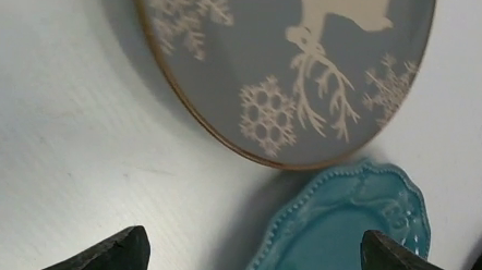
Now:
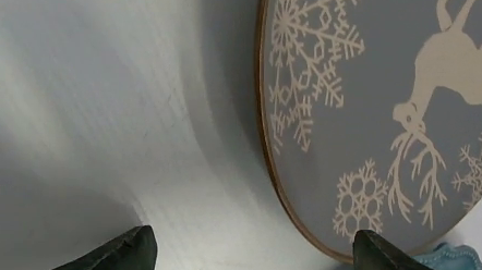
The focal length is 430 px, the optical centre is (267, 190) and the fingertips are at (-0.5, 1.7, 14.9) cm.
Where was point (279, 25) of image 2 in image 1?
out of view
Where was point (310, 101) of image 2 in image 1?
[196, 16]
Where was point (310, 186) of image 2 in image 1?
[211, 92]
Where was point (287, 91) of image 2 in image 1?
[170, 4]
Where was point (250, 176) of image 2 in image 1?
[151, 81]
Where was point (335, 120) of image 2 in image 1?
[227, 36]
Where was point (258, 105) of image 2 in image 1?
[140, 10]
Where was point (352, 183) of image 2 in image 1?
[256, 95]
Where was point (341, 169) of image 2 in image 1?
[242, 81]
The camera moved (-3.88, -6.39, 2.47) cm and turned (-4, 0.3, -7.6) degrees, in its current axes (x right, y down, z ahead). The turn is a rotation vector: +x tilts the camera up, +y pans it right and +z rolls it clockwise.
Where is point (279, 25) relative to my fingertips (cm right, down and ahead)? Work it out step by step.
In image 1: out of view, so can't triangulate
Depth ≈ 14.7 cm
Right of the camera = (x - centre x) · depth / focal length = (279 - 267) · 14.7 / 430 = 0.4 cm
Down from the camera = (y - centre y) · depth / focal length = (25 - 190) · 14.7 / 430 = -5.6 cm
Offset = (right, down, depth) - fingertips = (0.4, -5.6, 14.7) - (-0.5, 1.7, 14.9) = (0.9, -7.3, -0.2) cm
Is that point where the fingertips would close? no
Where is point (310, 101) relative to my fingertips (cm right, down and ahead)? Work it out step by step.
In image 1: (196, 16)
Lens distortion: small
Without the rotation = (196, 16) rotated by (4, -0.3, 7.6) degrees = (218, -28)
Disparity in y = -28 - 101 = -129 px
Pixels from centre = -28 - 190 = -218 px
Depth = (focal length · move down - pixels from centre · move ahead) / disparity = (430 · (-6.39) - (-218) · 2.47) / (-129) = (-2747.7 - (-538.46)) / (-129) = -2209.24 / (-129) = 17.1 cm
Right of the camera = (x - centre x) · depth / focal length = (310 - 267) · 17.1 / 430 = 1.7 cm
Down from the camera = (y - centre y) · depth / focal length = (101 - 190) · 17.1 / 430 = -3.5 cm
Offset = (right, down, depth) - fingertips = (1.7, -3.5, 17.1) - (-0.5, 1.7, 14.9) = (2.2, -5.2, 2.2) cm
Is that point where the fingertips would close? no
